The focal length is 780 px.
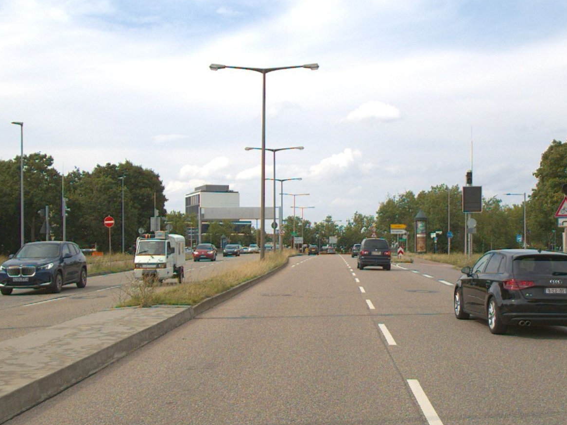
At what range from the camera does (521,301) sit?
12249 mm

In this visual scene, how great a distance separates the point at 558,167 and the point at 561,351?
62.5 meters

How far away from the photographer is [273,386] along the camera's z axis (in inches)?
323

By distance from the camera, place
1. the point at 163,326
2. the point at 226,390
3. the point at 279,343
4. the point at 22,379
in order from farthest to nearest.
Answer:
the point at 163,326
the point at 279,343
the point at 226,390
the point at 22,379

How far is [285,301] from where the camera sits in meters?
19.6

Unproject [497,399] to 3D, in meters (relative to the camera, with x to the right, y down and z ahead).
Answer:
(2.10, 1.75, 7.59)

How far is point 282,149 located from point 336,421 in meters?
69.6

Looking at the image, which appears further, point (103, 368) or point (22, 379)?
point (103, 368)

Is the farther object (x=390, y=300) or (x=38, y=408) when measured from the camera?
(x=390, y=300)

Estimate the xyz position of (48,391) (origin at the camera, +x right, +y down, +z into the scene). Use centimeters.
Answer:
(-220, 160, 740)

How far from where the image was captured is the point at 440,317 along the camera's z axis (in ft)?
51.9

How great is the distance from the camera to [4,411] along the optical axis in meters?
6.42

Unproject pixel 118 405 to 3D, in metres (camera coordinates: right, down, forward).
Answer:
(-1.53, 1.71, 7.33)

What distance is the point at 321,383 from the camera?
858 cm

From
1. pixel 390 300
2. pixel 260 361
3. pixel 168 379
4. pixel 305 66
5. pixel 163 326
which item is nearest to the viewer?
pixel 168 379

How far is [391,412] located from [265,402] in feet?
3.96

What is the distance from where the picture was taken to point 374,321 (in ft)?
49.2

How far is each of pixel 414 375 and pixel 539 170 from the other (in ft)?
219

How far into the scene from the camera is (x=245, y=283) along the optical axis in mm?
24444

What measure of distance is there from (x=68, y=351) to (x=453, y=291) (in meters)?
17.9

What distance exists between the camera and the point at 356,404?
24.1ft

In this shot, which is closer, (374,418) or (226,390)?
(374,418)

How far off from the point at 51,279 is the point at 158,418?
20.0m
